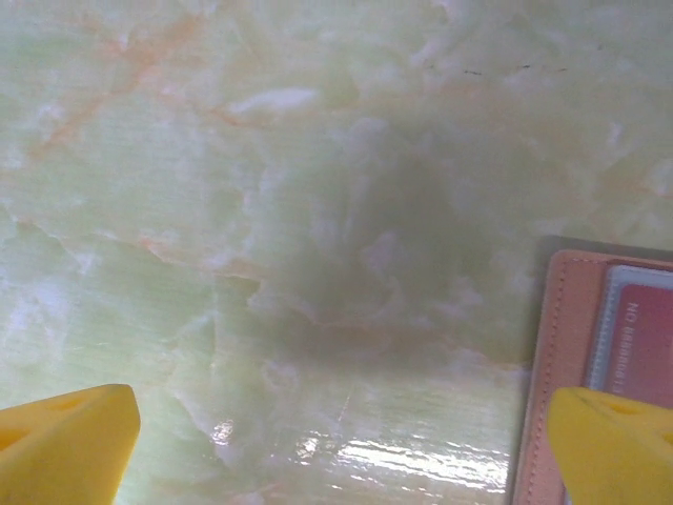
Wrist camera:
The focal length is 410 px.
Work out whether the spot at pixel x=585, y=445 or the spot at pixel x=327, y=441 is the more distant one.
The spot at pixel x=327, y=441
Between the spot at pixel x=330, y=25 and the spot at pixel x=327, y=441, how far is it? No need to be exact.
14cm
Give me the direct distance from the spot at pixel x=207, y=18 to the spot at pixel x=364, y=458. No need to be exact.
16cm
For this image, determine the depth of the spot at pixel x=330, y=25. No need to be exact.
14cm
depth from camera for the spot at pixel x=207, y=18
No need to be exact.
14cm
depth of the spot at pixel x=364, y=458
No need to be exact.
14cm
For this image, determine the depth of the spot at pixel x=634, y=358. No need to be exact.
13cm
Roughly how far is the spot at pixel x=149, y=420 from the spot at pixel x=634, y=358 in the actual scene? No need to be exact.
16cm
